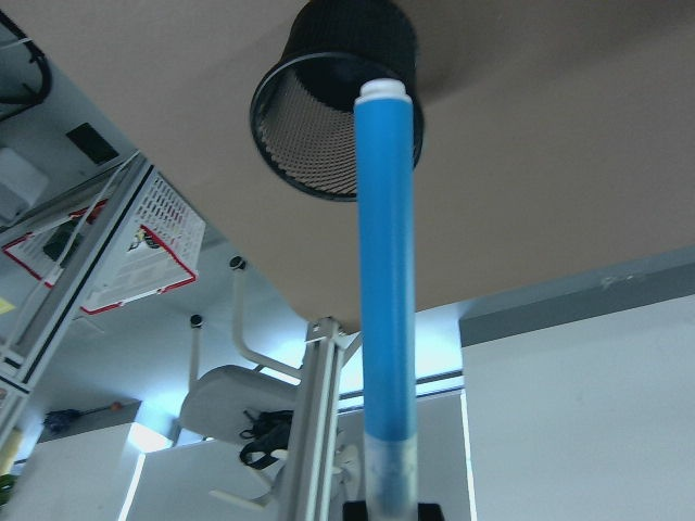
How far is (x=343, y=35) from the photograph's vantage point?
245mm

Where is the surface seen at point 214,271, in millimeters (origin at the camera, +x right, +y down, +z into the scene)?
(-523, 51, 1966)

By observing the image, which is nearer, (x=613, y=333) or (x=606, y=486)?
(x=606, y=486)

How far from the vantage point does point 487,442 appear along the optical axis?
162.5 cm

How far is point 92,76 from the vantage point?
0.361 m

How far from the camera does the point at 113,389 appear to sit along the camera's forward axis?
282.1 cm

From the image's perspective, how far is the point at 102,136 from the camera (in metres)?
1.382

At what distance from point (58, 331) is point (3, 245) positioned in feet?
2.711

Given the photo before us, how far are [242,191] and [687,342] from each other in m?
1.583

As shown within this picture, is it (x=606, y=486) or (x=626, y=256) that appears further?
(x=606, y=486)

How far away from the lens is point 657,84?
12.74 inches

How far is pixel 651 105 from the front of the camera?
0.335m

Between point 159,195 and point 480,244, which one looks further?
point 159,195

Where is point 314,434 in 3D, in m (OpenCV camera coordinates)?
(-0.030, 0.157, 0.445)

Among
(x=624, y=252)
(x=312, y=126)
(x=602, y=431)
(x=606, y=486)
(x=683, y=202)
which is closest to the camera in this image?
(x=312, y=126)

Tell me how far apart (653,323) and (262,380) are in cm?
126.1

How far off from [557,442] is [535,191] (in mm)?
1366

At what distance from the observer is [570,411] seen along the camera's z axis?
154.7 centimetres

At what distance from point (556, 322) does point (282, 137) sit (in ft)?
5.530

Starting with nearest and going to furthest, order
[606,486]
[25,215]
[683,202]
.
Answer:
1. [683,202]
2. [606,486]
3. [25,215]

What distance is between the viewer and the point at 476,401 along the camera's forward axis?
5.664 feet

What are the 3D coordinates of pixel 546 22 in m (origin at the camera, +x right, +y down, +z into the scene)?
(0.121, -0.144, 0.304)

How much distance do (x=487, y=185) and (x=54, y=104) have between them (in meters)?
1.323
